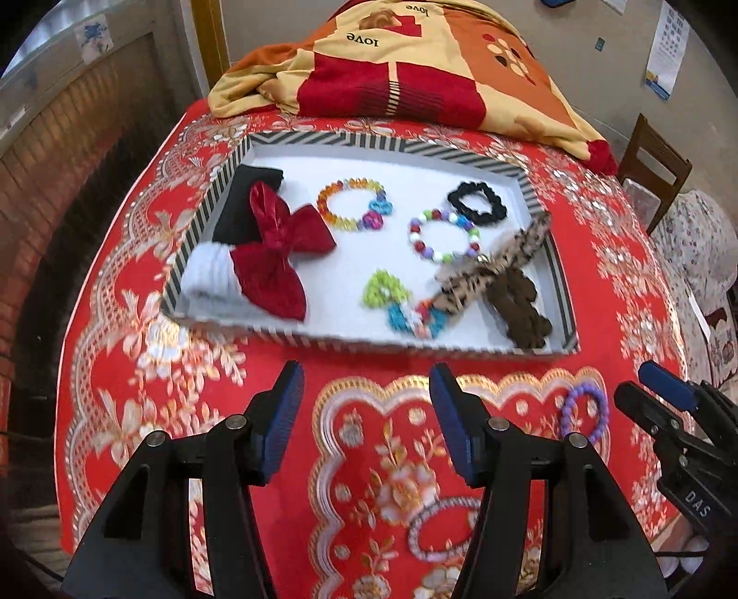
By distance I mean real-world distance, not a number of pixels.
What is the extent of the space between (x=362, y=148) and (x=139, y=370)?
0.32 metres

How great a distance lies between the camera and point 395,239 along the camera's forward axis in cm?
25.1

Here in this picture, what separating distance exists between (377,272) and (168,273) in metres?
0.20

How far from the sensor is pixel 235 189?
0.21 metres

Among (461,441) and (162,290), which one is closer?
(461,441)

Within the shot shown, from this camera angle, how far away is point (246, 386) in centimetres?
18.9

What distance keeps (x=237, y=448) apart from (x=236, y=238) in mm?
171

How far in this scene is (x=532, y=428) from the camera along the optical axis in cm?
18.7

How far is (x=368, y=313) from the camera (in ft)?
0.72

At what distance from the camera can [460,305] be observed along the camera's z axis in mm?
187

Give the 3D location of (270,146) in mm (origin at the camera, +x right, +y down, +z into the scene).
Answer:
(-110, -180, 282)

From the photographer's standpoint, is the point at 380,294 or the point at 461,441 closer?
the point at 461,441

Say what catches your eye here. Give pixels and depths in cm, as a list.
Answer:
- worktop [369,460]: 17.5 cm

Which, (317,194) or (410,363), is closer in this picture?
(410,363)

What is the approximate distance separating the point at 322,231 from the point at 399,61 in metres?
0.35

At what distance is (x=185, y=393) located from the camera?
0.18 meters

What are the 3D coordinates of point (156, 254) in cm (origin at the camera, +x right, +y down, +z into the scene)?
(-21.6, -4.9, 23.3)

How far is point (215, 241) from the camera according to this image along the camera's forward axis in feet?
0.65
